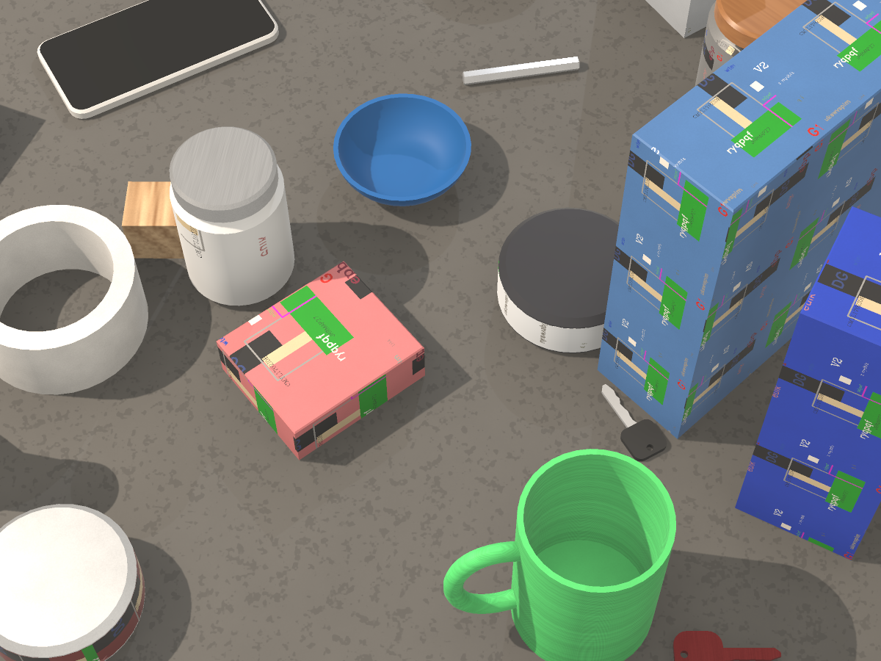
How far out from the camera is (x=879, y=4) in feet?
2.561

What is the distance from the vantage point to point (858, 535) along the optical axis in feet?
2.706

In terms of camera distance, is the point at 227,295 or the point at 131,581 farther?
the point at 227,295

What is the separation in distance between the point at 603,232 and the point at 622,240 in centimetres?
12.2

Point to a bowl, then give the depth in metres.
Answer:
(402,149), 0.999 metres

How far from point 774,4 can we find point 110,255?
16.20 inches

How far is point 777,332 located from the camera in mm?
895

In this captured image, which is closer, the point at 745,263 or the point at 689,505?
the point at 745,263

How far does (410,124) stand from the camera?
1002 mm

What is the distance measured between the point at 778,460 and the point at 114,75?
19.68 inches

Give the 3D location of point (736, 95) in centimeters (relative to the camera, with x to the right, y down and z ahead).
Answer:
(14.0, -11.1, 74.9)

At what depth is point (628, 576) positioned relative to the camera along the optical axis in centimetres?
84.0

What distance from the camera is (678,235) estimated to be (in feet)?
2.492

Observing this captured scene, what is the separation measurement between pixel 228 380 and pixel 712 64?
1.127 ft

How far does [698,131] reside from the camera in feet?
2.419

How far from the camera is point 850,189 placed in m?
0.818

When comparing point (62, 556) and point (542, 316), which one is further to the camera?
point (542, 316)

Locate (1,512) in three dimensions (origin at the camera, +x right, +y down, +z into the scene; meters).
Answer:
(-0.240, 0.099, 0.867)

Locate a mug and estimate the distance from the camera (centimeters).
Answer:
(583, 543), 85.1 centimeters
